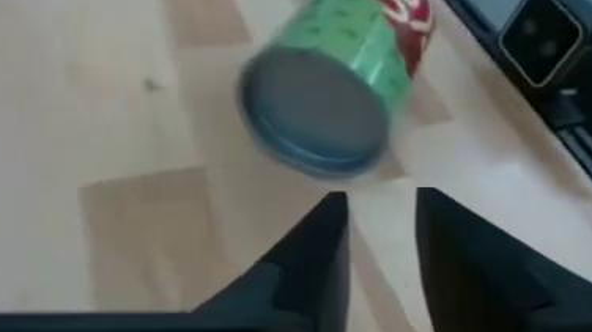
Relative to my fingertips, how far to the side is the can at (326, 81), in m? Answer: 0.013 metres to the left.
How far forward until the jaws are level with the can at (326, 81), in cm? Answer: Roughly 9.5 centimetres ahead of the tips.
